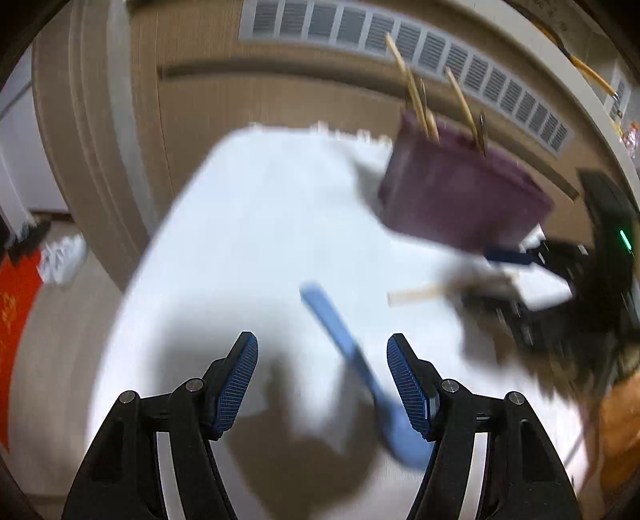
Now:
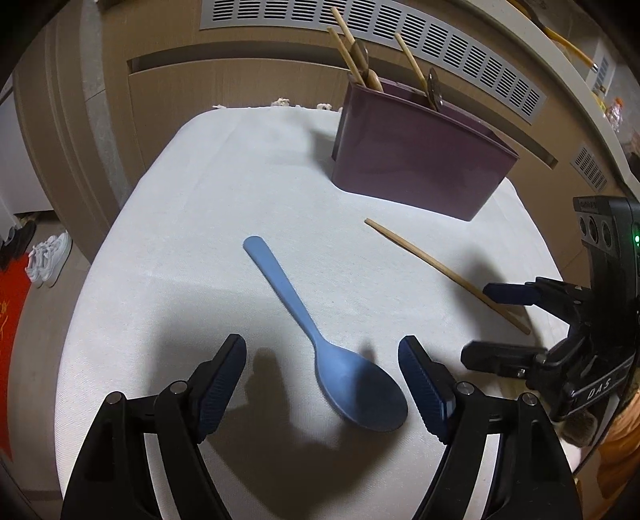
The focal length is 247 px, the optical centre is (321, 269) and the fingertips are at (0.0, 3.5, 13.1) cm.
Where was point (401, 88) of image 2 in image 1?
[451, 130]
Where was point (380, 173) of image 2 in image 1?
[431, 218]
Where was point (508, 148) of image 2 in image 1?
[544, 195]
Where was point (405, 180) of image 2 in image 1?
[454, 225]
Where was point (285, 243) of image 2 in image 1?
[343, 291]
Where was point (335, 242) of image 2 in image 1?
[391, 290]
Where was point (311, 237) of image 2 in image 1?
[368, 284]
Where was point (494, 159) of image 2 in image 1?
[533, 209]
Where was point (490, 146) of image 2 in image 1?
[531, 197]
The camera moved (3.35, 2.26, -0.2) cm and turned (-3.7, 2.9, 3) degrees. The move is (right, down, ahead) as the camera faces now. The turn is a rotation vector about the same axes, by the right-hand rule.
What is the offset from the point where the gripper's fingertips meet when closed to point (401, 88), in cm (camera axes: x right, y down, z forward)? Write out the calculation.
Same point in image 1: (451, 130)
Lens distortion: too large to triangulate
Depth: about 19.4 cm
Right of the camera: about 8.3 cm
Down from the camera: about -18.8 cm
Offset = (right, down, depth) - fingertips = (8.3, -18.8, 19.4) - (0.0, 3.5, 13.1) = (8.3, -22.3, 6.3) cm
Would the fingertips close on that exact spot? no
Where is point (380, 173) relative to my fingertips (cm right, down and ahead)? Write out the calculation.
Same point in image 1: (431, 218)
Lens distortion: too large to triangulate
Depth: about 20.9 cm
Right of the camera: about 5.4 cm
Down from the camera: about -8.8 cm
Offset = (right, down, depth) - fingertips = (5.4, -8.8, 20.9) - (0.0, 3.5, 13.1) = (5.4, -12.3, 7.8) cm
Would the fingertips close on that exact spot? no
